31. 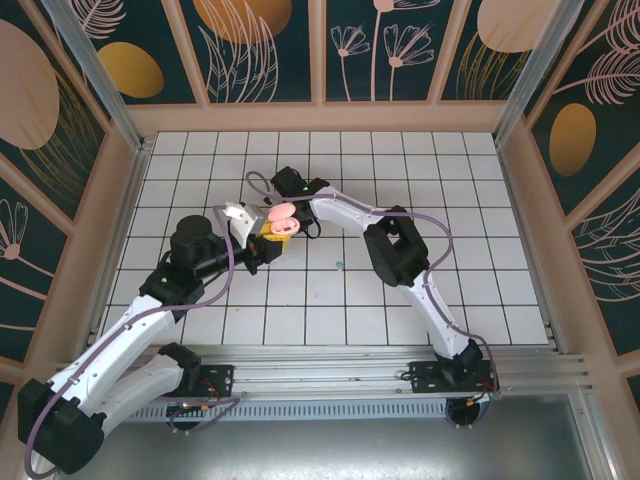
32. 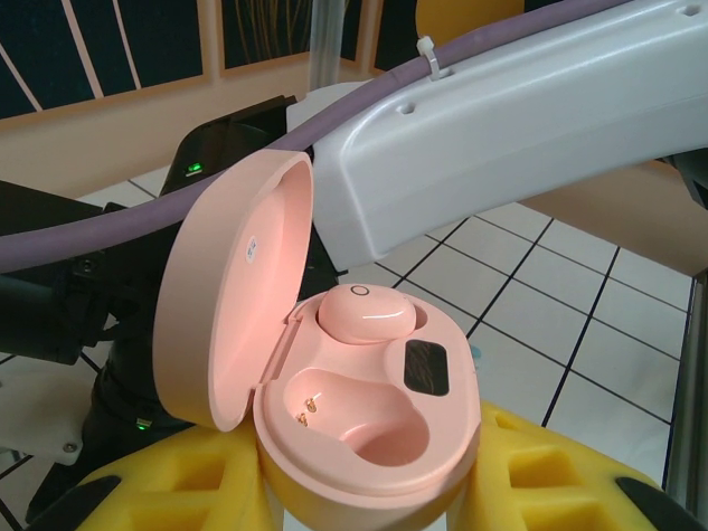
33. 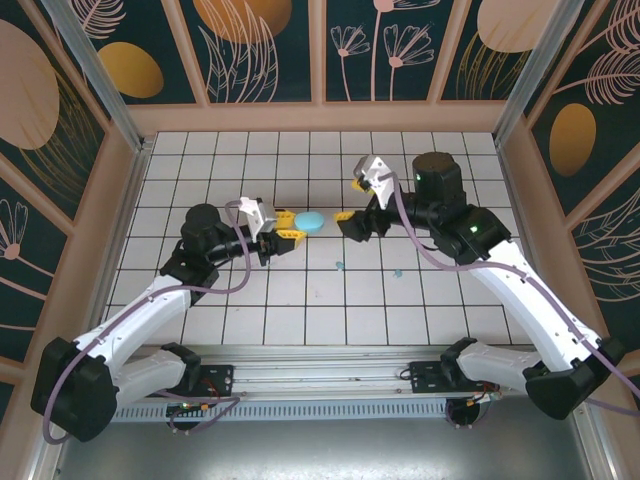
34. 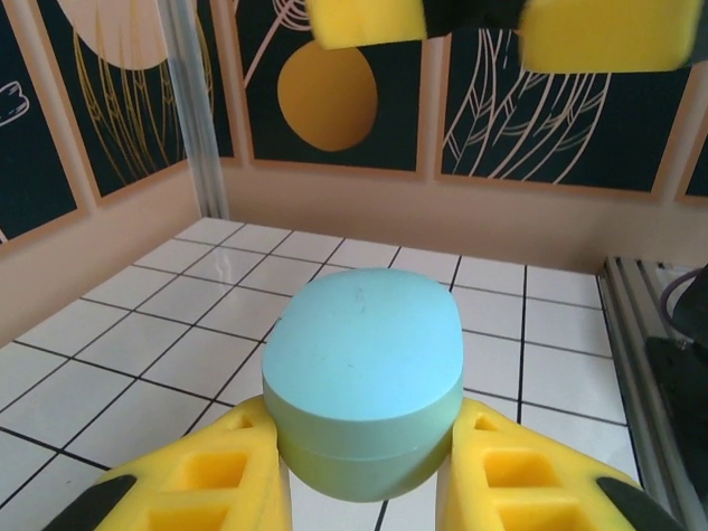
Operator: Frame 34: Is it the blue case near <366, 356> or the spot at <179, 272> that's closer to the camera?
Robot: Closer: the blue case near <366, 356>
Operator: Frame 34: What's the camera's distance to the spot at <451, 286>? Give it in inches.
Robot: It's roughly 25.2 inches from the lens.
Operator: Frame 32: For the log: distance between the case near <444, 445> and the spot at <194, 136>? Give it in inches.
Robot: That's roughly 6.6 inches.
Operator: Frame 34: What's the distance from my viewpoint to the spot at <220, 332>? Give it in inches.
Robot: 21.8 inches from the camera.
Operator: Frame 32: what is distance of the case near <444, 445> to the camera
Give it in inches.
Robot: 2.7 inches.
